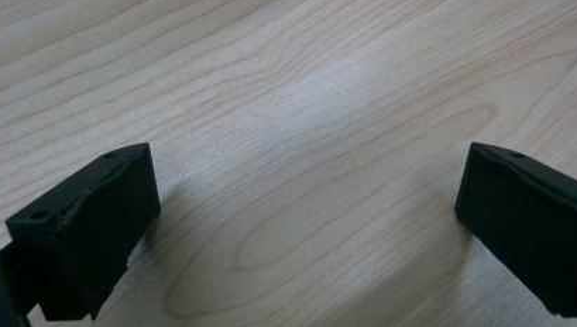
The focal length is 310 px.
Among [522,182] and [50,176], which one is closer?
[522,182]

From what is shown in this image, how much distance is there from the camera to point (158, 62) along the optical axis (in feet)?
0.384

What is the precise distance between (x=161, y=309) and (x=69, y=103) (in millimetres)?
80

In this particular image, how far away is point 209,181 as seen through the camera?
10.2 centimetres

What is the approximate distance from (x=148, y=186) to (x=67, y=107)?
0.059m

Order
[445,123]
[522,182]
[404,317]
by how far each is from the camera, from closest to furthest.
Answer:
[522,182]
[404,317]
[445,123]

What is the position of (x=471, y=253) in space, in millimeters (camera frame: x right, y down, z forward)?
(57, 28, 95)

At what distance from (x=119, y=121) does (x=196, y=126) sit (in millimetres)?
28

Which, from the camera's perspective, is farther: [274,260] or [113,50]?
[113,50]

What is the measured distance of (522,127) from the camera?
0.362ft

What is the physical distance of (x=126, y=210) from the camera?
0.231 ft

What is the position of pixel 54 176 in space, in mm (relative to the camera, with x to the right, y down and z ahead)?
(-79, 5, 101)

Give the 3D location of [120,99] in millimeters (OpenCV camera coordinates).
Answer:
(-62, -24, 111)

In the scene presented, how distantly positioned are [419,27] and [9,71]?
6.35 inches

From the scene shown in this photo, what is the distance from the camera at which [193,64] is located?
0.117m

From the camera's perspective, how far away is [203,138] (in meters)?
0.107

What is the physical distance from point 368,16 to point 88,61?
113 millimetres

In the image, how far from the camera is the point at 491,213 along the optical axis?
0.076 m

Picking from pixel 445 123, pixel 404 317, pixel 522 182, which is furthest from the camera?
pixel 445 123

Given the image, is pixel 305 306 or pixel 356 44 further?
pixel 356 44

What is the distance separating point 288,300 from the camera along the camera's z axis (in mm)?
90

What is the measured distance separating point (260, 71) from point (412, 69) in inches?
2.31

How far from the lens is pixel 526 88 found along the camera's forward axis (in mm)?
116
